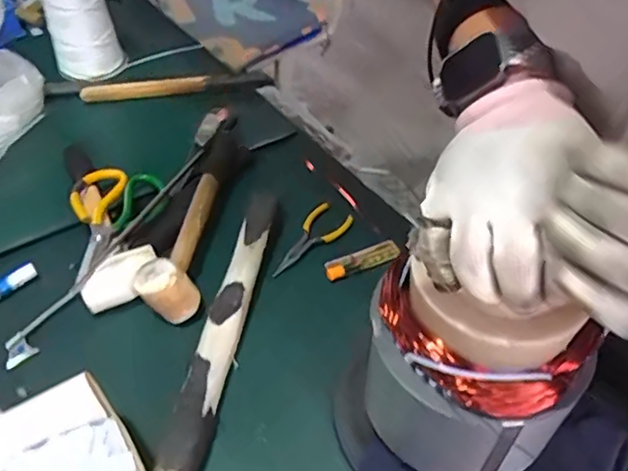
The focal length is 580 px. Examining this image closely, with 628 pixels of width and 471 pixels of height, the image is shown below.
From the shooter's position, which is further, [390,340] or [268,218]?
[268,218]

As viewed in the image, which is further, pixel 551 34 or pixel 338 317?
pixel 338 317

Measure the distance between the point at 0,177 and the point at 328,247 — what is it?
44.7 centimetres

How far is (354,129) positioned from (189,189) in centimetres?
137.3

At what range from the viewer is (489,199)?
292mm

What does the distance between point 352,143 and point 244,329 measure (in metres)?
1.487

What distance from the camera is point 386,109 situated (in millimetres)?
2015

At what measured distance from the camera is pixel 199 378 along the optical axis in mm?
507

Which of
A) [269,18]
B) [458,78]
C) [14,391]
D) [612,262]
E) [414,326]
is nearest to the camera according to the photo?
[612,262]

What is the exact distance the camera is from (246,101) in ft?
2.820

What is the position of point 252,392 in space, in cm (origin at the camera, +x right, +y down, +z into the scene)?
(-5.6, 14.1, 52.3)

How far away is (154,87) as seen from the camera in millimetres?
865

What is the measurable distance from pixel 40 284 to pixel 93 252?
0.251 feet

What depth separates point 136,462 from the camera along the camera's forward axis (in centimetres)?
46.3

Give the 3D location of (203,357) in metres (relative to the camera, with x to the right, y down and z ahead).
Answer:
(-0.100, 0.110, 0.522)

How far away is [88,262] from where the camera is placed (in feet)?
1.915

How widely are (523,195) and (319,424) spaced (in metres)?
0.294

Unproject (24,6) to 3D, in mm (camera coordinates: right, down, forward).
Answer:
(-506, -401, 1013)

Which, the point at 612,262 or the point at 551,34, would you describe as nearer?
the point at 612,262

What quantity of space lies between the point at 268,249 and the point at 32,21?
2.376ft

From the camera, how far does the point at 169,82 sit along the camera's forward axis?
864 millimetres

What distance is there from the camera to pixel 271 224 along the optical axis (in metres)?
0.643

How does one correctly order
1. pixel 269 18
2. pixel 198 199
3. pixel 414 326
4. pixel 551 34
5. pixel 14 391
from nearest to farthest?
pixel 551 34
pixel 414 326
pixel 14 391
pixel 198 199
pixel 269 18
